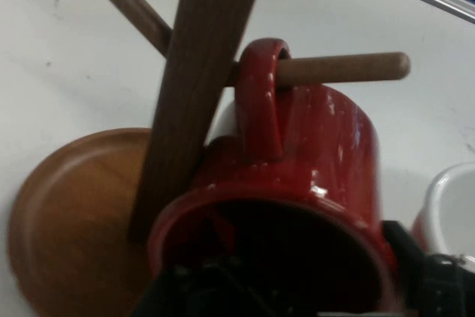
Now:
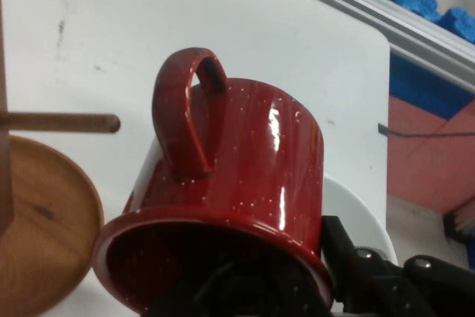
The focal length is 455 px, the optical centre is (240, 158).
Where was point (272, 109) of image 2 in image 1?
moved
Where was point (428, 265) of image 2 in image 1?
moved
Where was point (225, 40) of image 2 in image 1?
[351, 44]
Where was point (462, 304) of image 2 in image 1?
out of view
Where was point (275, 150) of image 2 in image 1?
moved
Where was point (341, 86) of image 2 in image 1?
out of view
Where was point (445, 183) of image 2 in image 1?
out of view
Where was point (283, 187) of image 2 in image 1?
moved
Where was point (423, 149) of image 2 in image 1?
out of view
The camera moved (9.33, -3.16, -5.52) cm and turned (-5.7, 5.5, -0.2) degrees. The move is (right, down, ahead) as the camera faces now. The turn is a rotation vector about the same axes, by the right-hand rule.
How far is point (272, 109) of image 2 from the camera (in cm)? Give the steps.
In image 1: it moved, so can't triangulate
Depth by eye ≈ 16.1 cm
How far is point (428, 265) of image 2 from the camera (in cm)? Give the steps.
In image 1: it moved, so can't triangulate
Depth by eye ≈ 13.6 cm
